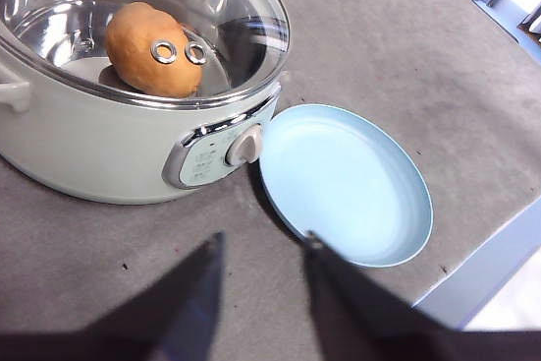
Which is closer to the hand's fingertips, the orange-brown potato at pixel (151, 48) or the light-blue plate at pixel (347, 183)?
orange-brown potato
Where is the pot at pixel (91, 131) left-right relative to the gripper fingers, and how far (centimetres)? Positive means left.
+11
Report the distance the pot at pixel (91, 131) lies ahead of the fingertips along the gripper's heading. Report lengths in centimetres.
16
